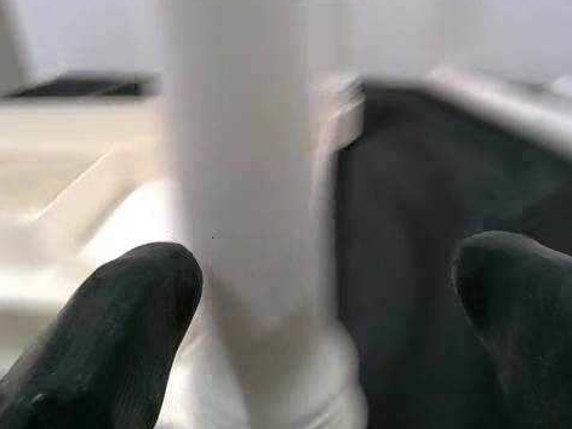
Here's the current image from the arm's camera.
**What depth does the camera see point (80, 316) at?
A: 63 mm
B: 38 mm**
A

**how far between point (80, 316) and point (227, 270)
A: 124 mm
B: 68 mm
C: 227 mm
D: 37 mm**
D

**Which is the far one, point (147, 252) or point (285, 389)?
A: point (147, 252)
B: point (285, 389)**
B

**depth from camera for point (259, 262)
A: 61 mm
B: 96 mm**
B

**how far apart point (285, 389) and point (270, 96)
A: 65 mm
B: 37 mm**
A

